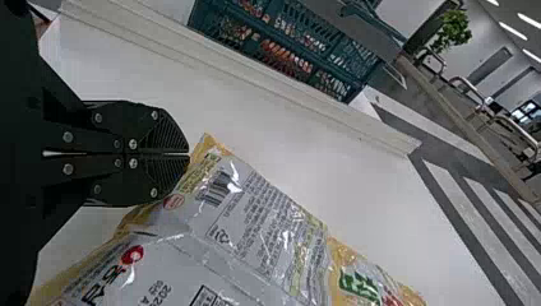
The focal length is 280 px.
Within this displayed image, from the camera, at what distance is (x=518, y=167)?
5691 mm

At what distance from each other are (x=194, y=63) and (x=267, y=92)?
11.1 cm

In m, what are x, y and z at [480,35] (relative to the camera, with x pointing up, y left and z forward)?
(4.441, -7.799, 10.425)

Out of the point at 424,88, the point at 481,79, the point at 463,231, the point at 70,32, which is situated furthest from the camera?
the point at 481,79

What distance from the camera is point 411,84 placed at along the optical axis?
6.246 metres

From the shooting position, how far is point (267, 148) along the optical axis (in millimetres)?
325

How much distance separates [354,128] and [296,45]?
0.177 meters

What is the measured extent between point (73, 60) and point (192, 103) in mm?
112

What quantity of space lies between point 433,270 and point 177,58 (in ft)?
1.367

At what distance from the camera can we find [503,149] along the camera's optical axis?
264.54 inches

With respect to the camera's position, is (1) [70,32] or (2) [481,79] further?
(2) [481,79]

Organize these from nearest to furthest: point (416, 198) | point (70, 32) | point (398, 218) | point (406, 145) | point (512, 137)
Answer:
point (70, 32) → point (398, 218) → point (416, 198) → point (406, 145) → point (512, 137)

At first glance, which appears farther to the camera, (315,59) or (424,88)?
(424,88)

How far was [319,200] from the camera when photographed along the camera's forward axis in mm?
316

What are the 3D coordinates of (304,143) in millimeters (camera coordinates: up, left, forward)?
(11, -40, 377)

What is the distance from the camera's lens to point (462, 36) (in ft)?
23.006

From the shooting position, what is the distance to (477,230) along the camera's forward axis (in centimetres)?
264.8

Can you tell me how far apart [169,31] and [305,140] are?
0.217 m

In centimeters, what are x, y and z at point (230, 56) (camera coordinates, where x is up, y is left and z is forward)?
(12.4, 5.8, 35.9)

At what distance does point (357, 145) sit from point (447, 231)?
196mm

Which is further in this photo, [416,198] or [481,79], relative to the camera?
[481,79]

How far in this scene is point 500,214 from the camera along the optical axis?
3422 mm

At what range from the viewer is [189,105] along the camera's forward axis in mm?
300
